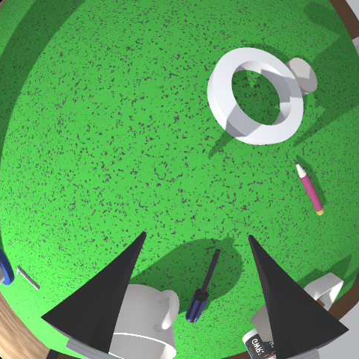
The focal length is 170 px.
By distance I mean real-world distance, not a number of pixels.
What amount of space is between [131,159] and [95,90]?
0.300 feet

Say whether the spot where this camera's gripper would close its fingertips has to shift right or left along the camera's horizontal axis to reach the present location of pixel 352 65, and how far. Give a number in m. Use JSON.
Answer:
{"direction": "right", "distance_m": 0.363}

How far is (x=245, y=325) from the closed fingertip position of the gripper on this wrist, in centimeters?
27.2

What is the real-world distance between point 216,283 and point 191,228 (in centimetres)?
9.4

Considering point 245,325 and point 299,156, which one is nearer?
point 299,156

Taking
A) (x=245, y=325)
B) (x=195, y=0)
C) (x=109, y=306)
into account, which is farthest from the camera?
(x=245, y=325)

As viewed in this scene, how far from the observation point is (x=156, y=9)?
140 mm

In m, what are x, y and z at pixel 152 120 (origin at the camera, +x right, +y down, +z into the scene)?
(-0.029, -0.059, 0.162)

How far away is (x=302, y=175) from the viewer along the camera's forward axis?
0.169 meters

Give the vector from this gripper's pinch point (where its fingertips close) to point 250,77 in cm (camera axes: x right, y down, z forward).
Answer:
(6.9, -16.4, 4.5)

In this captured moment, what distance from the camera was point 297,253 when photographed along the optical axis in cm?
19.5

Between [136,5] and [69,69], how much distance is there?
12.8cm

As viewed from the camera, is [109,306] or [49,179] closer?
[109,306]

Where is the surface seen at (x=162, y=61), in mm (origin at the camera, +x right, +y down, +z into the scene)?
(-23, -130, 153)

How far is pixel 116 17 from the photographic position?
5.46 inches

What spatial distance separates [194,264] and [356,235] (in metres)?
0.392

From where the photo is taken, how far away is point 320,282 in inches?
7.83

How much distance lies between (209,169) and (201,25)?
7.39 inches

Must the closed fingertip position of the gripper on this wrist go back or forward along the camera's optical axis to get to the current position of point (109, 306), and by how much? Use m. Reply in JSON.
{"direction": "back", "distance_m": 0.057}

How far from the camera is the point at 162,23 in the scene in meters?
0.145

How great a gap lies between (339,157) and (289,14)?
27.9 cm

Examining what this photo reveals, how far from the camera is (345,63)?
0.158 metres

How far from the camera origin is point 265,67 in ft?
0.466

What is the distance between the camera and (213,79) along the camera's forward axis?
5.36 inches

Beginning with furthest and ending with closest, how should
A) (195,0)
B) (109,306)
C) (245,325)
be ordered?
(245,325) > (195,0) > (109,306)

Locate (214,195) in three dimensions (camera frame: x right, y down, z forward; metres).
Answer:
(0.037, 0.017, 0.175)
